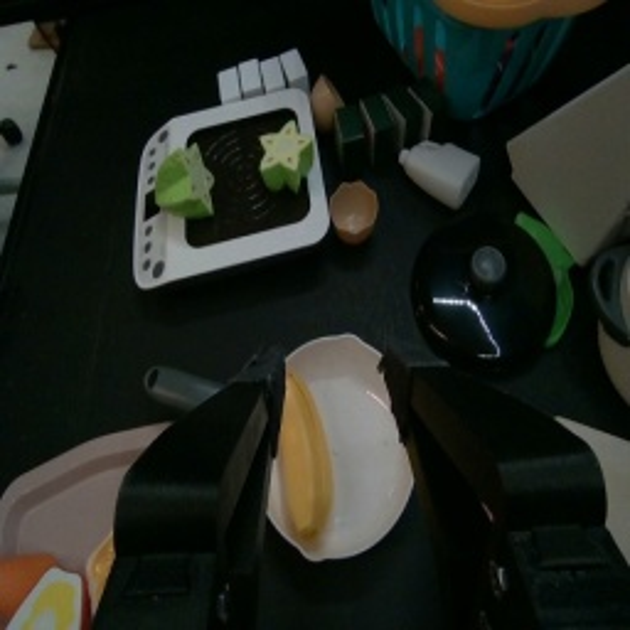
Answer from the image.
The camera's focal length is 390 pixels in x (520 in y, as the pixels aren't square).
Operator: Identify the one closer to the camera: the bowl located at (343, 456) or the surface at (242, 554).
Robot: the surface at (242, 554)
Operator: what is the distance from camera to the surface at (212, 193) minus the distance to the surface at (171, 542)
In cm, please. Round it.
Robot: 30 cm
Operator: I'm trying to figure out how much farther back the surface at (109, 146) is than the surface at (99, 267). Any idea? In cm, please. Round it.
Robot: 7 cm
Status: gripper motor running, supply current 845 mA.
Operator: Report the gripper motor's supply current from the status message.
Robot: The gripper motor's supply current is 845 mA.
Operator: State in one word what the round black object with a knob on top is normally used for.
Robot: Covering
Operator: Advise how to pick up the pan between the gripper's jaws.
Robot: Grasp it by its grey handle
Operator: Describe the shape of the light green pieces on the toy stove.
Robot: Five-pointed stars
